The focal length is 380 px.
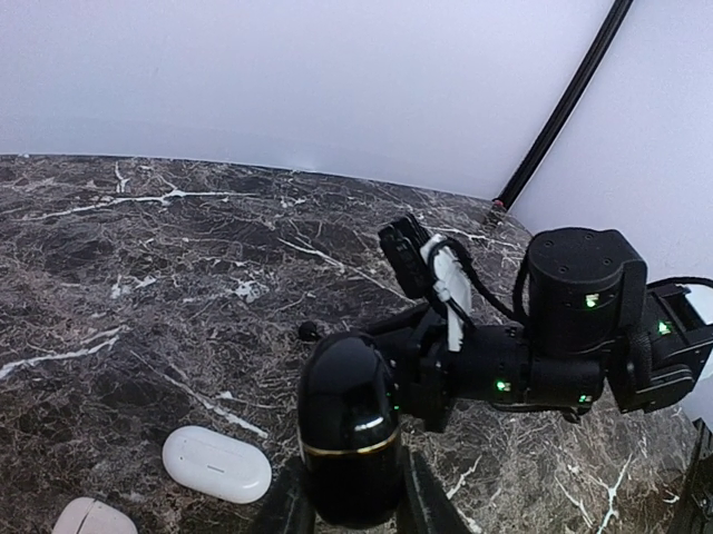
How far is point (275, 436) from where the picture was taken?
0.802ft

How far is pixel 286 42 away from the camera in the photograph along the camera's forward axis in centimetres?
44.8

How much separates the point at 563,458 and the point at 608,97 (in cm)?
80.2

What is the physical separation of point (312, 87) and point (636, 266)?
0.482 m

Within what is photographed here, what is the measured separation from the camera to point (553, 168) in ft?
2.748

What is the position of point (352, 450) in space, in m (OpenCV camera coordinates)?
(0.001, 0.035, 0.068)

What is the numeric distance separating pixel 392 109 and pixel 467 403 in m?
0.479

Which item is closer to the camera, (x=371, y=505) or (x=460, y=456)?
(x=371, y=505)

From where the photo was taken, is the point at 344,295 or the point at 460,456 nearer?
the point at 460,456

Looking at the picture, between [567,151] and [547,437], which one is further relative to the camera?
[567,151]

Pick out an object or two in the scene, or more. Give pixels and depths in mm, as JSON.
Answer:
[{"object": "black case", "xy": [348, 428], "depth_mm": 69}]

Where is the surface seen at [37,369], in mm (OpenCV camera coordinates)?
(-212, 69, 195)

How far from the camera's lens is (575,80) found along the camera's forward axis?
28.69 inches

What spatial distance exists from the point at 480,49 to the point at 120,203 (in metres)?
0.623

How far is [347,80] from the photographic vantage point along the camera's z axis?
530 mm

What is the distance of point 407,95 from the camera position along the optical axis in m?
0.594

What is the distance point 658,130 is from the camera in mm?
597

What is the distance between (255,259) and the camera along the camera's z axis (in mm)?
376
